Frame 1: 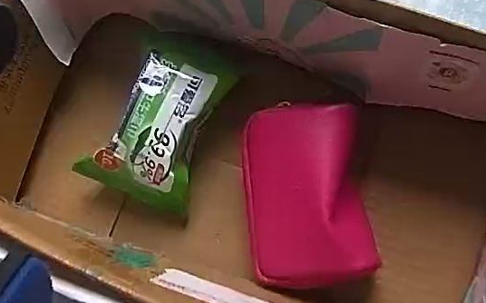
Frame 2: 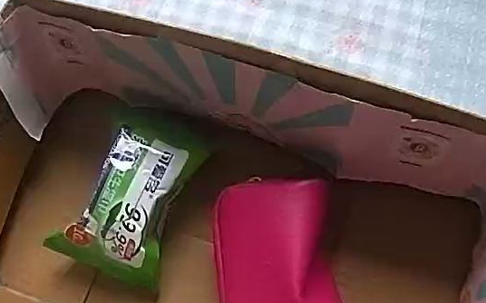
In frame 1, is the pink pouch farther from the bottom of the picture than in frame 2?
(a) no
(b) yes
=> b
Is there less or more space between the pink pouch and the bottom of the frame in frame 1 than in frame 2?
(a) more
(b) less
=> a
